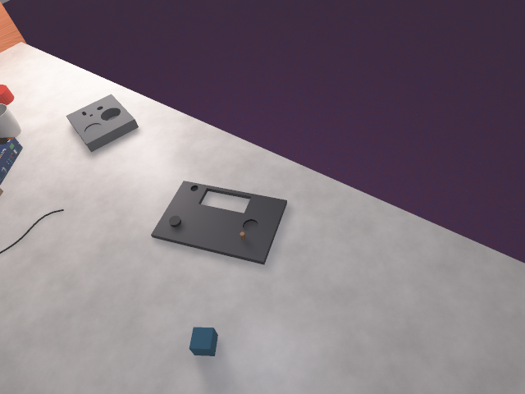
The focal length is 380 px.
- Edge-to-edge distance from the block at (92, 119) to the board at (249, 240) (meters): 0.221 m
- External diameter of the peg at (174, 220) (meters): 0.020 m
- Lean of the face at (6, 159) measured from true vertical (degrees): 0°
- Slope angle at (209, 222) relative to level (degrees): 0°
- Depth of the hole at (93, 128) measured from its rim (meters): 0.003 m
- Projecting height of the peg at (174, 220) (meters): 0.007 m
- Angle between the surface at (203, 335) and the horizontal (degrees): 0°
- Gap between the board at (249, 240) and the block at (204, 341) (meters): 0.120 m
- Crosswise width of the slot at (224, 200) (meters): 0.037 m
